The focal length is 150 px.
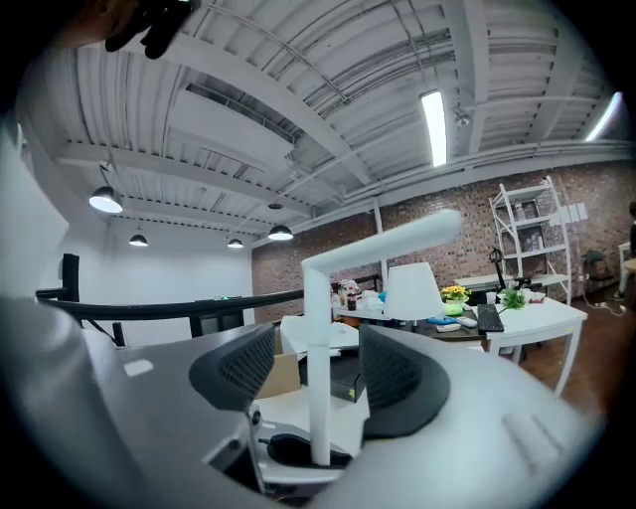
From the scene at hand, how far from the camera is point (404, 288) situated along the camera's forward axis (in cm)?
44.4

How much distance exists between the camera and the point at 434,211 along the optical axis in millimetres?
2301

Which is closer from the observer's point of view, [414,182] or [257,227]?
[414,182]

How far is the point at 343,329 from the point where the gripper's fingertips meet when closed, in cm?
60.9

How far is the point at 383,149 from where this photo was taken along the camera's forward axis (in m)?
2.12

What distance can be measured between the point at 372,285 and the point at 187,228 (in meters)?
6.07

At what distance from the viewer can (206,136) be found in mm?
1250

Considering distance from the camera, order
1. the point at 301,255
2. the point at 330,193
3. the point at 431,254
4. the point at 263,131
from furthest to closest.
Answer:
the point at 301,255, the point at 330,193, the point at 431,254, the point at 263,131

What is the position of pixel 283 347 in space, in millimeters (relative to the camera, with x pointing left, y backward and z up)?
(131, -580, -418)

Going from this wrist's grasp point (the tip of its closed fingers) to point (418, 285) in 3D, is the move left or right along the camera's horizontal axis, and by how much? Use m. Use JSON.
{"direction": "right", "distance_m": 0.343}

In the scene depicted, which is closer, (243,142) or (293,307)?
(243,142)

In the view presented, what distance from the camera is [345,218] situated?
3.61 meters

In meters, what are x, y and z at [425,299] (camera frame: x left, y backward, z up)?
(-0.351, -0.399, -0.154)

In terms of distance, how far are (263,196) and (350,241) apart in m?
2.19

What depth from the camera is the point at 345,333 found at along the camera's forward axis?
0.58 m

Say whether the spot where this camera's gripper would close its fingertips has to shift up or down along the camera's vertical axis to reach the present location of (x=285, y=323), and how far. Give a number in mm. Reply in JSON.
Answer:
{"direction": "down", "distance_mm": 290}

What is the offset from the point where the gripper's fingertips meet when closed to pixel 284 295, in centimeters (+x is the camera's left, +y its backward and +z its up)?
(23.4, -108.6, -31.6)

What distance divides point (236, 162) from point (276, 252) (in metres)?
3.55

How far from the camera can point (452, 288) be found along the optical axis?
0.84 meters

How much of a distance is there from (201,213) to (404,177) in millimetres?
5026

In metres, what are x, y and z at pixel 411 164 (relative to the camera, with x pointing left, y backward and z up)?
(-1.918, -2.416, 1.693)

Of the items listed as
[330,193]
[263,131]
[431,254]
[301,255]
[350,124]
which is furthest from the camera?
[301,255]

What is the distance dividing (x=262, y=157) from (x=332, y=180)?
1.61 metres

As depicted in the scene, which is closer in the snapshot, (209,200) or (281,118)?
(281,118)

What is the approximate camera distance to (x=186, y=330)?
12.274 feet

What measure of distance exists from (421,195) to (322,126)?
87.91 inches

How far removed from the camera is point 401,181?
7.863 feet
